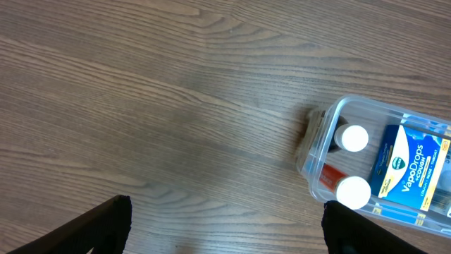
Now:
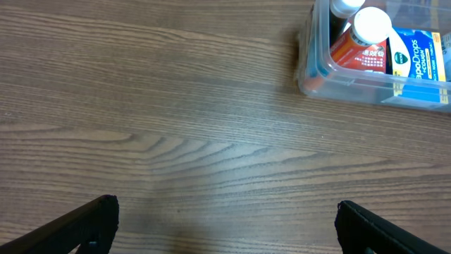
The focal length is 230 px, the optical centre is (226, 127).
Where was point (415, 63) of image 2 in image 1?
[411, 170]
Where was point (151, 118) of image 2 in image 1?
[164, 172]
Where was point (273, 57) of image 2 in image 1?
[281, 132]
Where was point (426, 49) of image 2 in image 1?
[429, 156]
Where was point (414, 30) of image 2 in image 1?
[424, 134]
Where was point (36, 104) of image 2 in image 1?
[72, 145]
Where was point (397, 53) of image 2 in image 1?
[396, 158]
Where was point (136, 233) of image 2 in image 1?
out of view
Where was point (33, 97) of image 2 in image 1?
[70, 138]
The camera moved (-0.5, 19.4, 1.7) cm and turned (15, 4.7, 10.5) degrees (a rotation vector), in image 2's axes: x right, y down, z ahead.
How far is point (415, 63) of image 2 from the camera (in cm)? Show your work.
In image 1: (411, 170)
Lens distortion: small
Without the rotation = (411, 170) rotated by (-15, -4.7, -10.5) degrees = (402, 197)
Parallax in y = 197 - 63 = 134 px
Pixels from centre = 197 - 127 = 70 px
Depth = (focal length · move down - pixels from centre · move ahead) / parallax = (230 · 19.4 - 70 · 1.7) / 134 = (4462 - 119) / 134 = 4343 / 134 = 32.4 cm
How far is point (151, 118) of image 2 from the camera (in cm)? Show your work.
In image 1: (164, 172)
Lens distortion: small
Without the rotation = (164, 172) rotated by (-15, -4.7, -10.5) degrees = (152, 256)
Parallax in y = 256 - 118 = 138 px
Pixels from centre = 256 - 127 = 129 px
Depth = (focal length · move down - pixels from centre · move ahead) / parallax = (230 · 19.4 - 129 · 1.7) / 138 = (4462 - 219.3) / 138 = 4242.7 / 138 = 30.7 cm
